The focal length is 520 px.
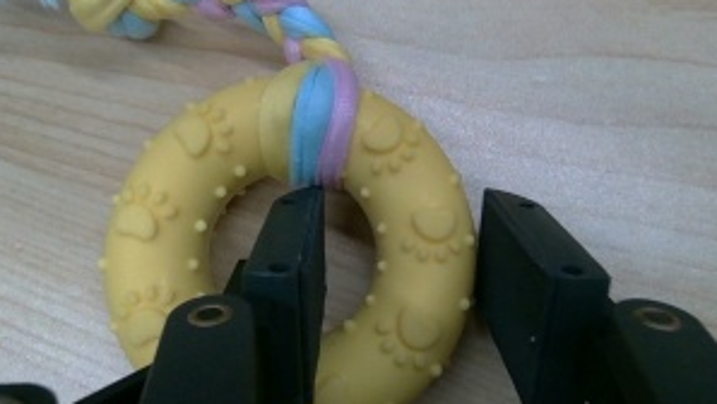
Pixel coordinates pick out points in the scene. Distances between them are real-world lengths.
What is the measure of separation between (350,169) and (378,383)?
1.44 inches

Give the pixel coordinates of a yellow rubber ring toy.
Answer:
[169,239]

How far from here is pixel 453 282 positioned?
0.084 meters

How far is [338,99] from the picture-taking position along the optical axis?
0.307 ft

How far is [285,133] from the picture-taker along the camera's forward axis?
9.5cm

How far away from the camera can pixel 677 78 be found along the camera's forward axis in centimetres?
12.0

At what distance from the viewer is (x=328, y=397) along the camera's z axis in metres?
0.081

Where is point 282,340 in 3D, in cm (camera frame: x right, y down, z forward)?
(-1.0, 1.8, 6.7)

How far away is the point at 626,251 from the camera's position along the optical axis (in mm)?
112

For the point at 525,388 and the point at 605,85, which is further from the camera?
the point at 605,85

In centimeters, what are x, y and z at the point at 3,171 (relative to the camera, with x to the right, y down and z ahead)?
(-7.9, -0.7, 11.7)

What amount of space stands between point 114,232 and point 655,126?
114 mm

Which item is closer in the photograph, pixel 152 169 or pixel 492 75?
pixel 152 169

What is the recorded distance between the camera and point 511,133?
11.7cm

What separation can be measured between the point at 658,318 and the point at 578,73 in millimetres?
71

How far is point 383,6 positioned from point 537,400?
9.2 centimetres

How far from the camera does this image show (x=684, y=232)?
11.2 cm

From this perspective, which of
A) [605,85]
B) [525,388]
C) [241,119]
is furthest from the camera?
[605,85]
